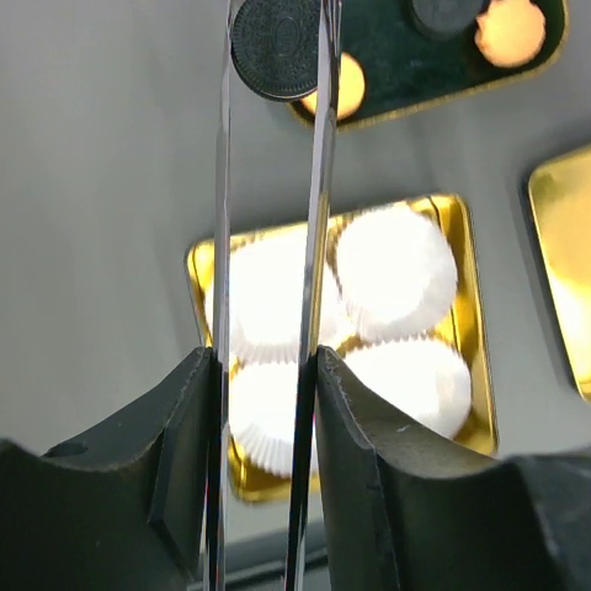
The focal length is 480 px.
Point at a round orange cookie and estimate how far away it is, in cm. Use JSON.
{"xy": [512, 30], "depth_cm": 29.6}
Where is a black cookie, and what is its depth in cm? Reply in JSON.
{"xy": [273, 31], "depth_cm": 12.6}
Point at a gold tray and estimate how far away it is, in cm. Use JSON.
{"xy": [589, 193], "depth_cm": 32.9}
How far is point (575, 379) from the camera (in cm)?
34.2
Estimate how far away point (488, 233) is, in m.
0.334
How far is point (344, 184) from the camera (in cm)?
32.8
